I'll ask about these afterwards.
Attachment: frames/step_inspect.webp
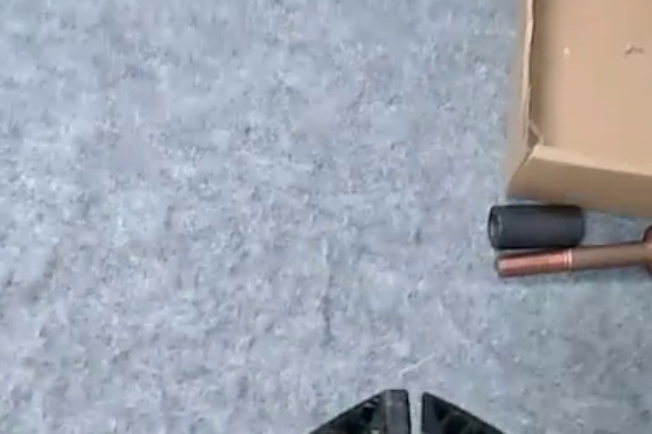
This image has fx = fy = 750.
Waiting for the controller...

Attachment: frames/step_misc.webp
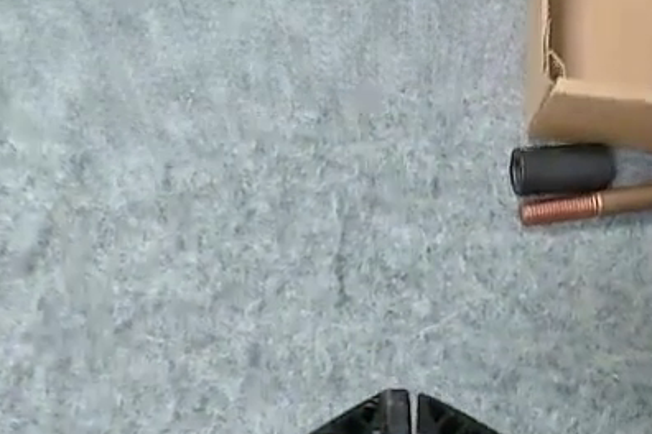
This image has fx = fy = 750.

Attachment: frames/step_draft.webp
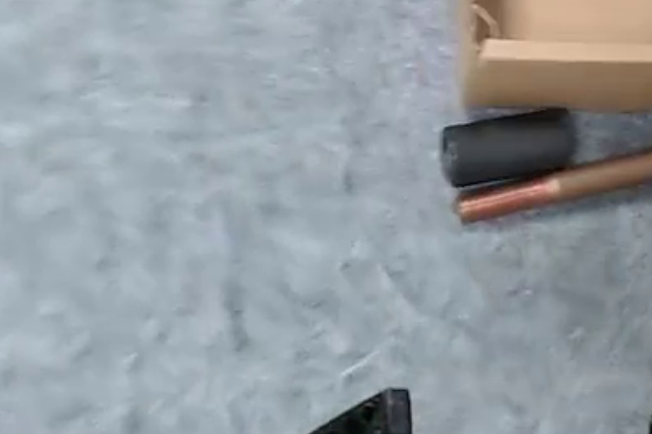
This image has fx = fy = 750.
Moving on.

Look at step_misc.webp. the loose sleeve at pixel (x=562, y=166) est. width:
1.8cm
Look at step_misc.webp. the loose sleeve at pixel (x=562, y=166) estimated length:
4.0cm
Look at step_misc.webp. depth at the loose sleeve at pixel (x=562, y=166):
27.6cm
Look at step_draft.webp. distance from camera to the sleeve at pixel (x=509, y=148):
21.9cm
